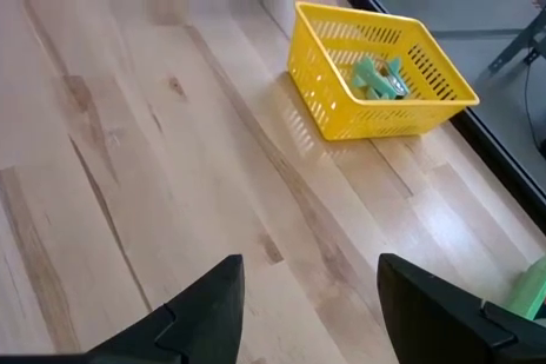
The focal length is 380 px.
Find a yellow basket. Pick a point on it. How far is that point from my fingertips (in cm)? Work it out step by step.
Where the fingertips would meet: pixel (320, 275), depth ≈ 10.9 cm
Yellow basket: pixel (339, 34), depth ≈ 34.9 cm
Forward = object depth - fingertip depth = 34.9 - 10.9 = 24.0 cm
Right of the fingertips ≈ 4.1 cm
Down from the fingertips ≈ -17.9 cm
Distance = √(forward² + right² + down²) = √(24.0² + 4.1² + (-17.9)²) = 30.2 cm
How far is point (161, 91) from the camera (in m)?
0.279
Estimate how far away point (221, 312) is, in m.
0.078
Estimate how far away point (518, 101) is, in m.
2.728
